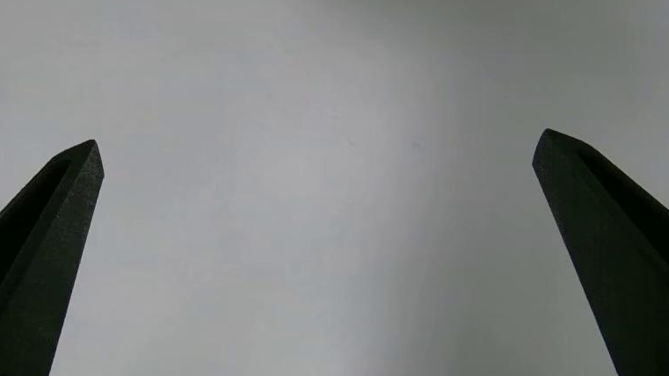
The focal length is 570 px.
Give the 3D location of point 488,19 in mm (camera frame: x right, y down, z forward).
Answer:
(65, -72, 249)

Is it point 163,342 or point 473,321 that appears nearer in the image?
point 473,321

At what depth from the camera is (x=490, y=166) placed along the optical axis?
26.8 centimetres

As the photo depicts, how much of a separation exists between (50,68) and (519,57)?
0.223m

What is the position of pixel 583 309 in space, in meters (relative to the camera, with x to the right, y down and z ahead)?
(0.116, 0.057, 0.284)

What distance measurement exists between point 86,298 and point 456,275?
0.203 m

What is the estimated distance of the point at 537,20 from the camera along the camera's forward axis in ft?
0.813

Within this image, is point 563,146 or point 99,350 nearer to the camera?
point 563,146

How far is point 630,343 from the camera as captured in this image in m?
0.099

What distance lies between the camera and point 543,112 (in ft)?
0.848

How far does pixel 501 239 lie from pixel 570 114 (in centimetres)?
6.4

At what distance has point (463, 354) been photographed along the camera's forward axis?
0.297 m

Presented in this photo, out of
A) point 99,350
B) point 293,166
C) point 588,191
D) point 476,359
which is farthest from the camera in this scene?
point 99,350

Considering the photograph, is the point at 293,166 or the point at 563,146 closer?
the point at 563,146

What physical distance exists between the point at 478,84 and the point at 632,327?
6.83 inches

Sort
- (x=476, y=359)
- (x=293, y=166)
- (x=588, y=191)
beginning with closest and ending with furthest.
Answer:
(x=588, y=191) < (x=293, y=166) < (x=476, y=359)

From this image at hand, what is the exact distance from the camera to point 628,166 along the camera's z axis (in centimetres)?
26.2

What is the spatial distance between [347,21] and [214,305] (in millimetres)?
162

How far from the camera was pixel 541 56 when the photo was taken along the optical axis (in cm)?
25.2

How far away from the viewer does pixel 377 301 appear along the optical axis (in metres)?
0.294

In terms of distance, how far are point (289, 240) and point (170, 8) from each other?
0.126 meters

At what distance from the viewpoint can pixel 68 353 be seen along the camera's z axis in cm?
32.9

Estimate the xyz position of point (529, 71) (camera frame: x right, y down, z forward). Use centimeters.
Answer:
(8.3, -5.0, 25.4)
